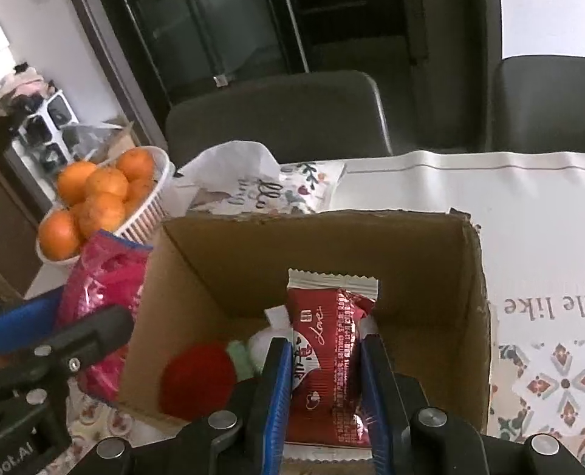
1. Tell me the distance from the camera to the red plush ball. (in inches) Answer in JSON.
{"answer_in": 10.7}
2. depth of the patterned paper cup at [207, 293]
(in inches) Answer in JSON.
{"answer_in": null}
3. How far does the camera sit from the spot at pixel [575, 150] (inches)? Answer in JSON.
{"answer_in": 17.9}
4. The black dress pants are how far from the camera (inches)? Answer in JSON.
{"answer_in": null}
